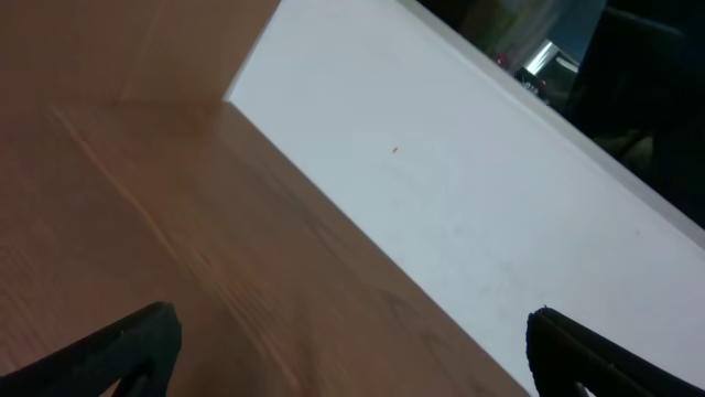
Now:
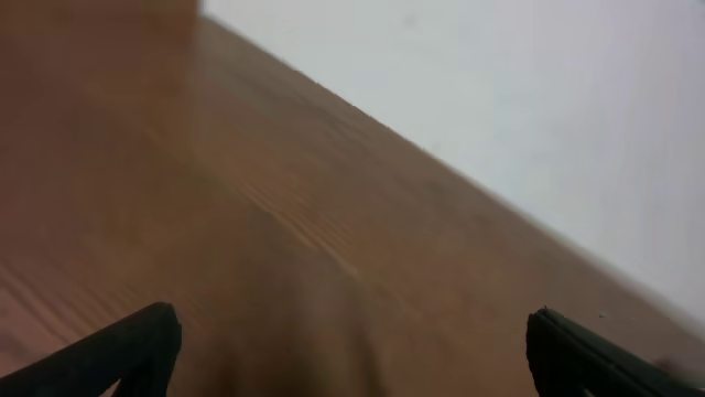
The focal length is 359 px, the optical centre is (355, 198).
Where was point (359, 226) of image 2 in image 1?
[309, 339]
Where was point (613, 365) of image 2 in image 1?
on the gripper
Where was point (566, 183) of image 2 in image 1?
[508, 322]
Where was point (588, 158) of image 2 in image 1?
[528, 305]
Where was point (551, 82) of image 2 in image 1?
[504, 235]
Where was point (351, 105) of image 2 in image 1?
[337, 208]
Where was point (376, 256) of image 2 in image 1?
[316, 372]
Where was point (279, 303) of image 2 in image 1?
out of view
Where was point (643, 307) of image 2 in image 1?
out of view
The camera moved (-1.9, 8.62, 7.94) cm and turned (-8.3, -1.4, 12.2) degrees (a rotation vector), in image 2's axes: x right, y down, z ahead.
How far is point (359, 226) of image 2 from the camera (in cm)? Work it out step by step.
Same point in image 1: (309, 339)
Lens distortion: small
Without the rotation = (309, 339) rotated by (8.3, 1.4, -12.2) degrees = (344, 287)
Shift in y = 287 - 226 = 61 px
Pixels from centre = 287 - 198 = 89 px
Depth = (focal length · move down - pixels from centre · move ahead) / shift = (359 · 8.62 - 89 · 7.94) / 61 = (3094.58 - 706.66) / 61 = 2387.92 / 61 = 39.1 cm
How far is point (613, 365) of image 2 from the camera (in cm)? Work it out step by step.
Same point in image 1: it moves with the camera, so can't triangulate
Depth ≈ 6.5 cm
